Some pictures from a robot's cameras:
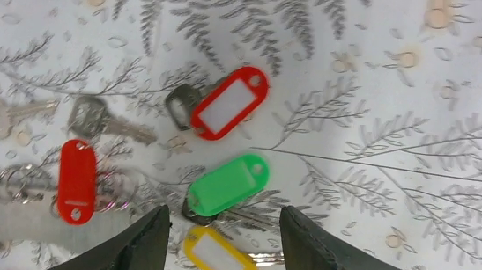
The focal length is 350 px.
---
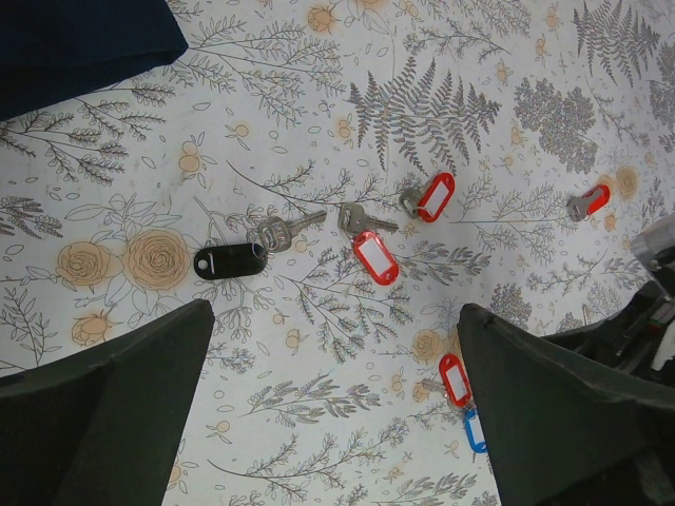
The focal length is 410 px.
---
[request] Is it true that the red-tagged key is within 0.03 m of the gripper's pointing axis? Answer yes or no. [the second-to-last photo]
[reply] Yes.
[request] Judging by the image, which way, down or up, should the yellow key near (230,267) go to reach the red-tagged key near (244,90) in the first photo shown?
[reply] Up.
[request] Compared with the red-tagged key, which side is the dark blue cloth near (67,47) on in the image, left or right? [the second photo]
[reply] Left.
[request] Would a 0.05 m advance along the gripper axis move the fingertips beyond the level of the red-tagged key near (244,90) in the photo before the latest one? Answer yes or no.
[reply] No.
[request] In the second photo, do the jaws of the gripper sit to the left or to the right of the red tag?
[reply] Left.
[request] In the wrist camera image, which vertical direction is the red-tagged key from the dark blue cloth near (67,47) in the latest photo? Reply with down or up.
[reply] Down.
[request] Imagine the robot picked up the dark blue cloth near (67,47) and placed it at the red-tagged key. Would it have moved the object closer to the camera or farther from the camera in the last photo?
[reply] Farther.
